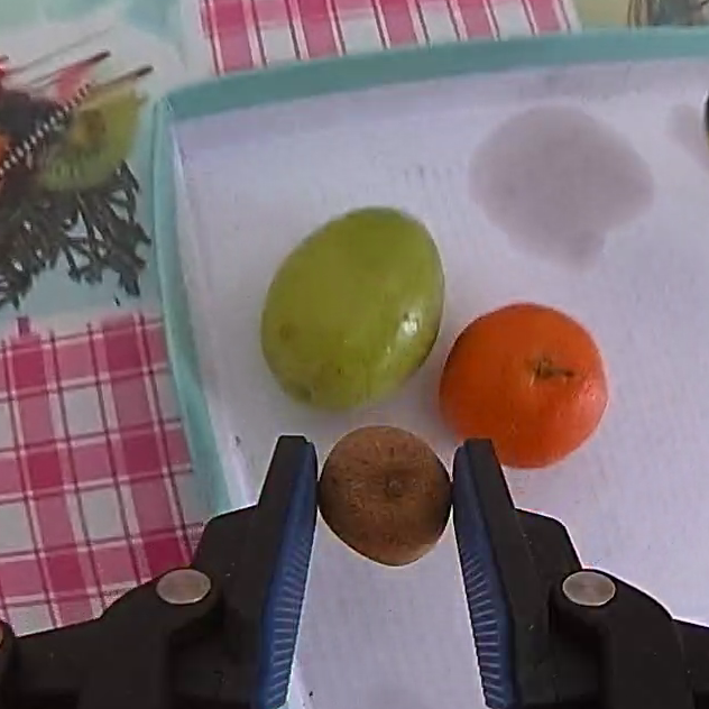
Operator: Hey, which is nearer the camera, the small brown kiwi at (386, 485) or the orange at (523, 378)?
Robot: the small brown kiwi
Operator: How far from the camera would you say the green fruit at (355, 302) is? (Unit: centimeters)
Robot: roughly 14.3 cm
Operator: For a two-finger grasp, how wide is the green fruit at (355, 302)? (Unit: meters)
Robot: roughly 0.046 m
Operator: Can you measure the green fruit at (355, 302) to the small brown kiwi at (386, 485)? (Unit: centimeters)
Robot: roughly 4.3 cm
